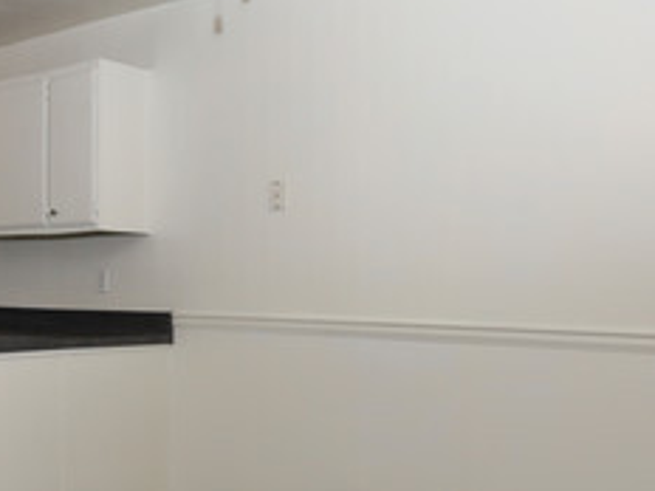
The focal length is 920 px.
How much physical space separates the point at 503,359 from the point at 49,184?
2.22 metres

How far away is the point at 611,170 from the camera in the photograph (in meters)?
3.16

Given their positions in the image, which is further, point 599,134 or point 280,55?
point 280,55

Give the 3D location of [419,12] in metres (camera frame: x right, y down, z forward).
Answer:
(0.32, -0.84, 3.55)

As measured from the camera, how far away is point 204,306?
4.08 meters

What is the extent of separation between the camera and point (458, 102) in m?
3.45

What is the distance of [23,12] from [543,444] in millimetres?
3029

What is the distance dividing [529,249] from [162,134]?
1.81m

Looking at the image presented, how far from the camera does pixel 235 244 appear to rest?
3986mm

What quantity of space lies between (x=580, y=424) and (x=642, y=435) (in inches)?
7.6

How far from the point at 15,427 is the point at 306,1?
6.72 ft

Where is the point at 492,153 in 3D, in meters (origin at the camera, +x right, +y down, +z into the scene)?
(0.56, -0.31, 3.37)

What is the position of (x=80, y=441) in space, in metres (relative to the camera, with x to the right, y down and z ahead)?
(-1.03, 0.82, 3.69)

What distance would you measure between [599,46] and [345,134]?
0.96 meters

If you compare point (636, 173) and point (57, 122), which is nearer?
point (636, 173)

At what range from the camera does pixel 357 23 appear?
3682 mm

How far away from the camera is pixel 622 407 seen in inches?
121

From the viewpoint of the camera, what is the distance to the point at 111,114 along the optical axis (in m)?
4.12

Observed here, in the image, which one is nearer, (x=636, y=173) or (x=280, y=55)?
(x=636, y=173)

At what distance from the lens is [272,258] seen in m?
3.87

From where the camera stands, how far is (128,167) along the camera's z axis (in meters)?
4.18
